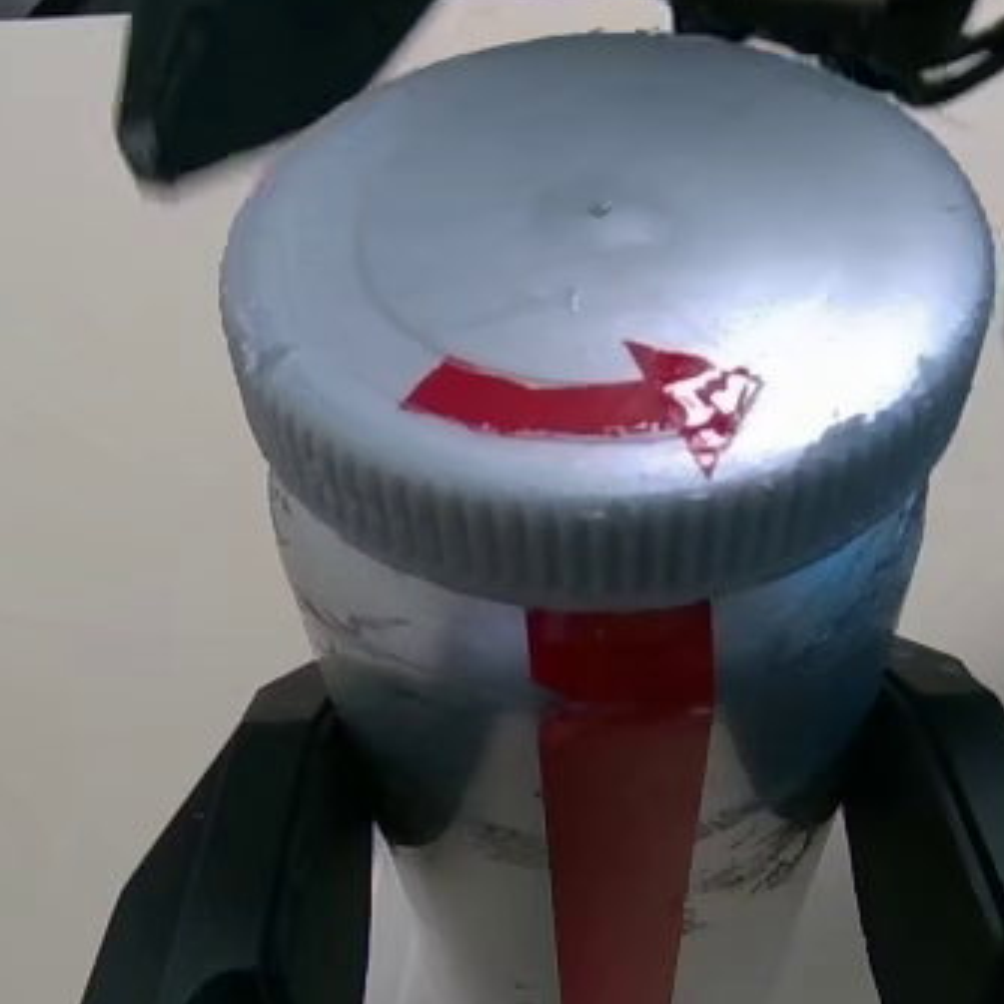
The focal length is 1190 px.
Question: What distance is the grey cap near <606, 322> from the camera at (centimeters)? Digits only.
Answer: 7.5

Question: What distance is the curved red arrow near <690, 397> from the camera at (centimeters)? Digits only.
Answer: 7.1

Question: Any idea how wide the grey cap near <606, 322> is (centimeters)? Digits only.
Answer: 4.9

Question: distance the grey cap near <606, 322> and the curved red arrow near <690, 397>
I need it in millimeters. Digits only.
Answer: 9

